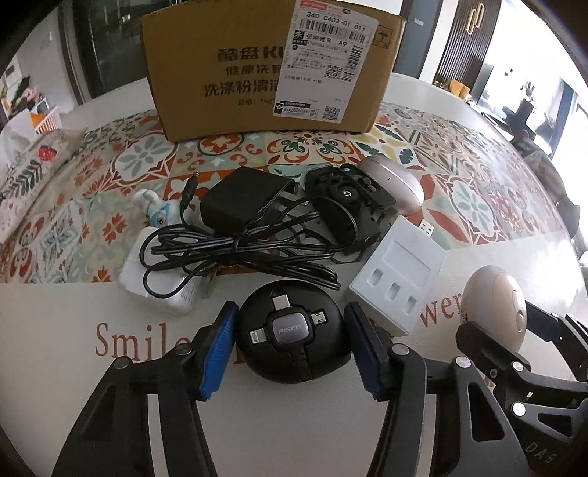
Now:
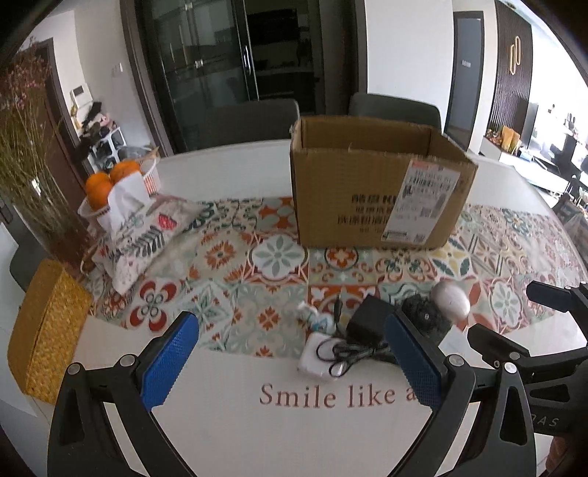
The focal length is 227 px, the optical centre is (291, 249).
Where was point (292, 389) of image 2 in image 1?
[130, 331]
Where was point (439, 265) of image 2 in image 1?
[367, 149]
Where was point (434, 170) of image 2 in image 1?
[337, 12]
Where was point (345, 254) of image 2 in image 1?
[226, 139]
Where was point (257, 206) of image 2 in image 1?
[140, 117]
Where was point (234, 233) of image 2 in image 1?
[107, 147]
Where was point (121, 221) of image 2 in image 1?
[6, 163]
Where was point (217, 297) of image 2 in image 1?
[72, 217]
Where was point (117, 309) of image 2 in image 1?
[4, 264]
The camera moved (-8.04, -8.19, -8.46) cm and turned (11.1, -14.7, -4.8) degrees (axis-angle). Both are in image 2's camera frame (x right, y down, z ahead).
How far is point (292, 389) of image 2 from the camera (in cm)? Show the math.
Same point in image 1: (130, 331)
Lens distortion: too large to triangulate
Depth: about 20.9 cm
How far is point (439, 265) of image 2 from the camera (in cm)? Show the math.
Same point in image 1: (367, 149)
Lens distortion: too large to triangulate
Depth: about 29.0 cm
